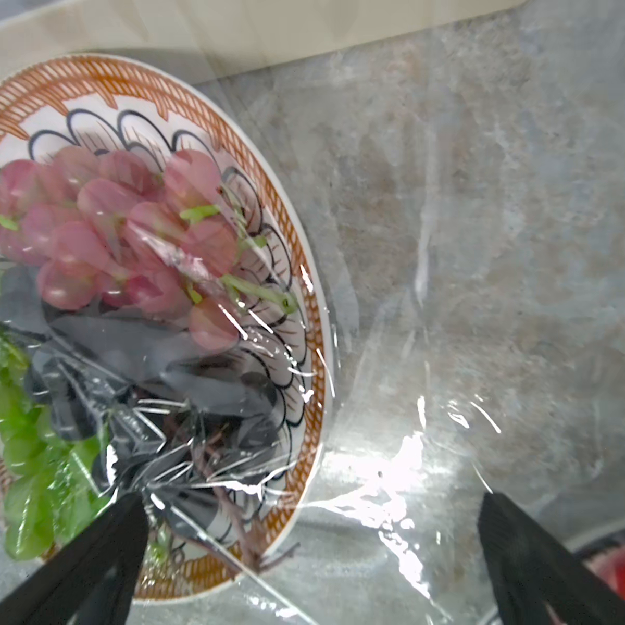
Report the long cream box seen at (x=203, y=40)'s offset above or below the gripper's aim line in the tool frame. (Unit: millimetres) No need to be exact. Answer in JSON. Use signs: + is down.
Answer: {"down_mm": -119}
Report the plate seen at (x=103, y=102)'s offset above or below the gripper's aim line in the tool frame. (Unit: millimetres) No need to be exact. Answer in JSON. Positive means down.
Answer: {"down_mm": -96}
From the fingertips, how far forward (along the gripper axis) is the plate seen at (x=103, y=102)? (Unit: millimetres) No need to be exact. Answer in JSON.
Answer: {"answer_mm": 99}
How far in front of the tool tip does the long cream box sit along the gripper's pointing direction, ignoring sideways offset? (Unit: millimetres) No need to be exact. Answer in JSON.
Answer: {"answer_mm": 125}
